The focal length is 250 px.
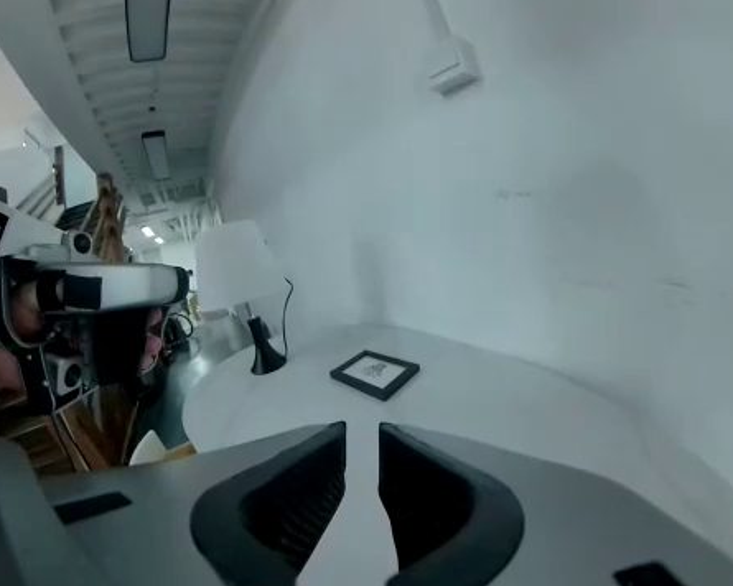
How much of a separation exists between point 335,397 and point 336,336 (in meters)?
0.297

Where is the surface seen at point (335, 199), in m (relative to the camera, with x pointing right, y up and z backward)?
(-0.104, 0.315, -0.808)

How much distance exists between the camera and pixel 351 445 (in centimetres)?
32.2

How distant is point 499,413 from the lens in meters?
0.324

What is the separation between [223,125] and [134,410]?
2555mm

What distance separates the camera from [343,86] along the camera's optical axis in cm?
61.5

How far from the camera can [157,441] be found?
453 millimetres

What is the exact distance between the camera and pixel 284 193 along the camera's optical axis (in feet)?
3.652

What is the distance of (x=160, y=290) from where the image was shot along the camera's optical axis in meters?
0.126

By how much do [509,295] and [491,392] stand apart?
18.7cm

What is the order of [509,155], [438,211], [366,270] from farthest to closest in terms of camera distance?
1. [366,270]
2. [438,211]
3. [509,155]

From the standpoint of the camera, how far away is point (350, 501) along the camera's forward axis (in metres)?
0.235

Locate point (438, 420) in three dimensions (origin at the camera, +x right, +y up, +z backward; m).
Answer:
(0.111, -0.192, -0.341)

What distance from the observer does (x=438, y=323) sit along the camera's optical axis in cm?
60.0

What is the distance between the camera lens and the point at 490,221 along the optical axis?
0.434 meters

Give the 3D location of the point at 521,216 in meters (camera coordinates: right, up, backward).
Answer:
(0.269, 0.135, -0.387)

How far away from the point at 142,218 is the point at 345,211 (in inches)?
194.98

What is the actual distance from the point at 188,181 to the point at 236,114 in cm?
280.9

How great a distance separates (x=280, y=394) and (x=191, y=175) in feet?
12.636

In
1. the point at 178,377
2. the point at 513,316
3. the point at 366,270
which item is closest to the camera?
the point at 513,316

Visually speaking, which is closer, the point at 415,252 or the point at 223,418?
the point at 223,418

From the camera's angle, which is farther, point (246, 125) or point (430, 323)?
point (246, 125)

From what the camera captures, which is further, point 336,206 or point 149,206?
point 149,206
